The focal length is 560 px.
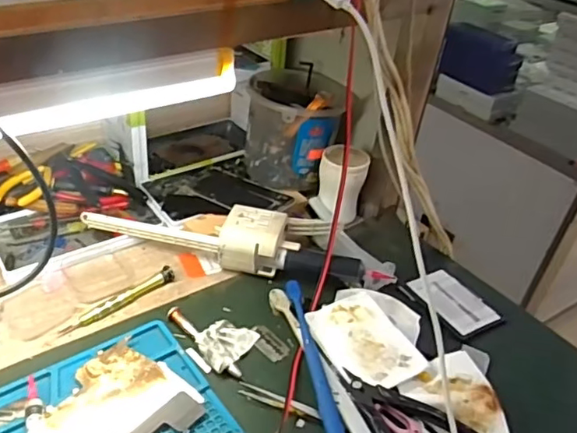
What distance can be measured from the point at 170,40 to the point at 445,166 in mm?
1094

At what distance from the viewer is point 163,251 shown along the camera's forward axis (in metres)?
0.61

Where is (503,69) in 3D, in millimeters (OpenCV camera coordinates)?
(461, -317, 1252)

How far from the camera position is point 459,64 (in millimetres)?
1294

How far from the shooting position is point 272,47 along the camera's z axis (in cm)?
71.9

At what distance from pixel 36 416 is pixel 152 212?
29.1cm

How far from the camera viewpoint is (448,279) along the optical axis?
2.002 ft

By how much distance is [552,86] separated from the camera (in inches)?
47.21

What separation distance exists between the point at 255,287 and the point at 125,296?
0.13 metres

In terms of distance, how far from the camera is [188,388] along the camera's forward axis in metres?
0.45

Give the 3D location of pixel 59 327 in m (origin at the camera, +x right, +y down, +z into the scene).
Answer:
(-0.212, 0.103, 0.502)

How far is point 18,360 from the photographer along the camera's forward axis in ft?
1.54

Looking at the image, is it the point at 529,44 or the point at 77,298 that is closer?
the point at 77,298

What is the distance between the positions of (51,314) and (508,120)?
1051 millimetres

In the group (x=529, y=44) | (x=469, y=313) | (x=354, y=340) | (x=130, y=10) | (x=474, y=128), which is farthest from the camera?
(x=529, y=44)

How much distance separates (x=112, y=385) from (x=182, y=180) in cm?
32.4

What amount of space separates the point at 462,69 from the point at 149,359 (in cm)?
106.1

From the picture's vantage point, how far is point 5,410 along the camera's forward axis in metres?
0.42

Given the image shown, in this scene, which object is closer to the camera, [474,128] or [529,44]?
[474,128]

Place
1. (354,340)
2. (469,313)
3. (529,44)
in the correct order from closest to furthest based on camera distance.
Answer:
(354,340) < (469,313) < (529,44)

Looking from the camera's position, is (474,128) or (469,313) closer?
(469,313)

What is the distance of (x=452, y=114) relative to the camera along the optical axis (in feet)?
4.36

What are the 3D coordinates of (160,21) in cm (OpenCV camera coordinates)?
(-8.8, -13.5, 37.9)
